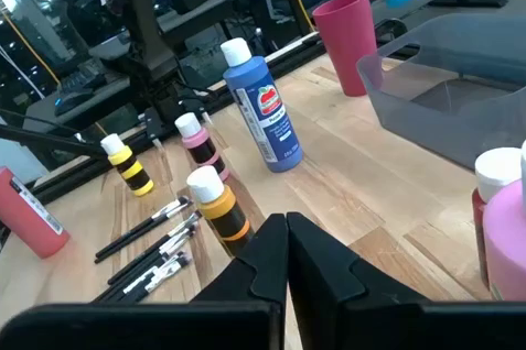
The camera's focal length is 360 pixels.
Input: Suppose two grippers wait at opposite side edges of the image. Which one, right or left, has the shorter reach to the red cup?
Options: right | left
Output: right
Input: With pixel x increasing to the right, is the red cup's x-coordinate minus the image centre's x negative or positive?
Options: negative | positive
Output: positive
